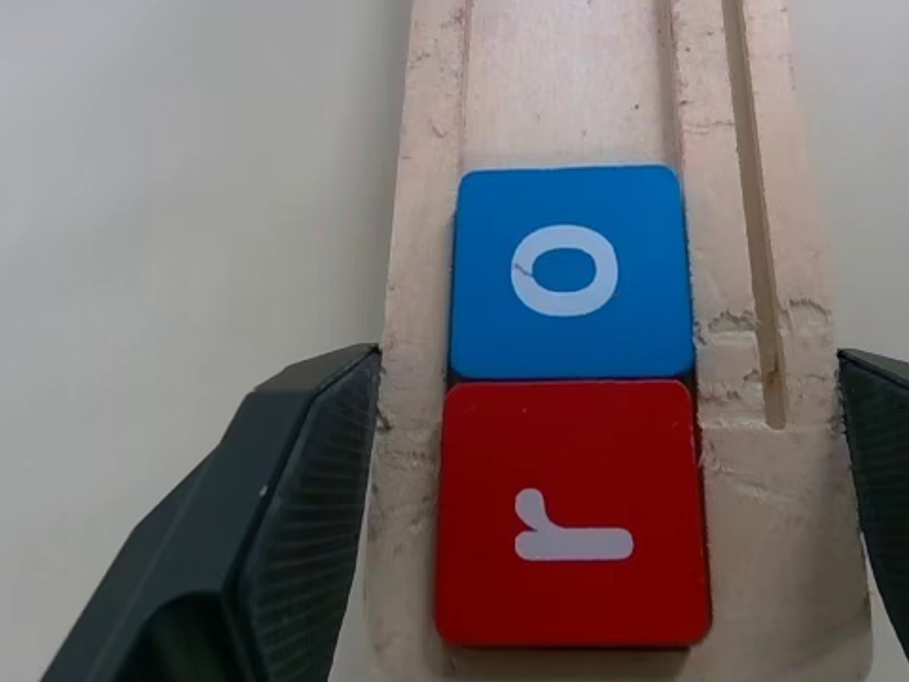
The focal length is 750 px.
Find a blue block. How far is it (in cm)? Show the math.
Pixel: (567, 256)
Endpoints: (453, 272), (688, 272)
Size in the image = 688 - 453 = 235 px
Real size ≈ 3.2 cm
Distance = focal length · real size / size in the image = 750 · 3.2 / 235 = 10.2 cm
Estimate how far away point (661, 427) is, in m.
0.093
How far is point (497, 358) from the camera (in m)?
0.098
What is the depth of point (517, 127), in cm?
11.7
